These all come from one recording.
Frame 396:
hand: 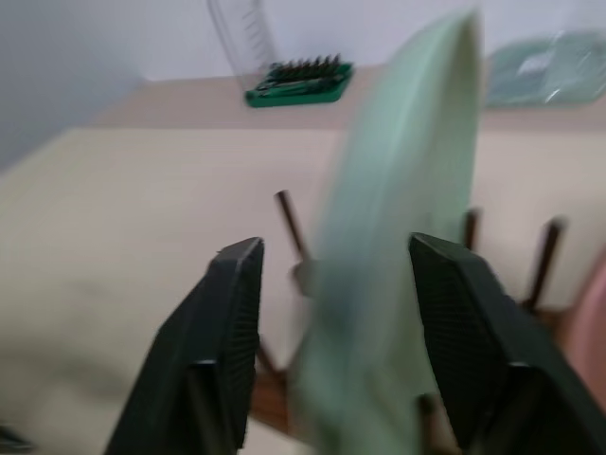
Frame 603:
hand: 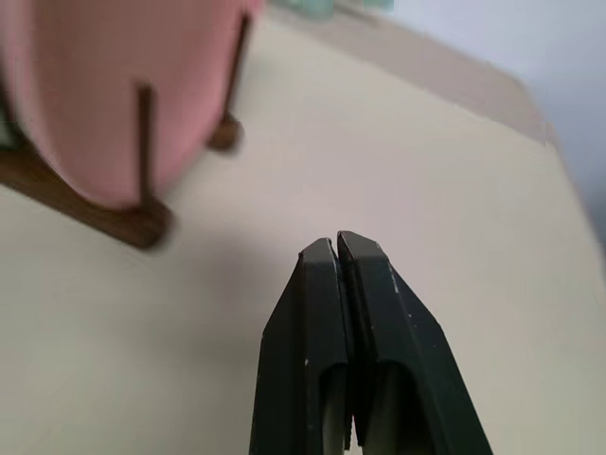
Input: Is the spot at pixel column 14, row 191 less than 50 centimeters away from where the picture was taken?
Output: yes
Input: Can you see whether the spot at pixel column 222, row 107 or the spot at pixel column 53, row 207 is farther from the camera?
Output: the spot at pixel column 222, row 107
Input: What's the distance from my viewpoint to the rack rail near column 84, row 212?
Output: 20.6 centimeters
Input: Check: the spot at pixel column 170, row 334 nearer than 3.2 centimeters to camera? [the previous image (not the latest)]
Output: no
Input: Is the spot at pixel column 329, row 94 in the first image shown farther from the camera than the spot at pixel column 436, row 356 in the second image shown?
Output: yes
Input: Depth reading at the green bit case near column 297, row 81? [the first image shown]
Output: 59.2 centimeters
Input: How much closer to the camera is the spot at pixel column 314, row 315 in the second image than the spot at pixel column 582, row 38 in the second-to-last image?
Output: 38.1 centimeters
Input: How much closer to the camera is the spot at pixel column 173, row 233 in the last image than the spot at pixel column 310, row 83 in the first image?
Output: 34.6 centimeters
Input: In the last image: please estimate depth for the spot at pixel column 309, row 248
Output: 8.5 centimeters
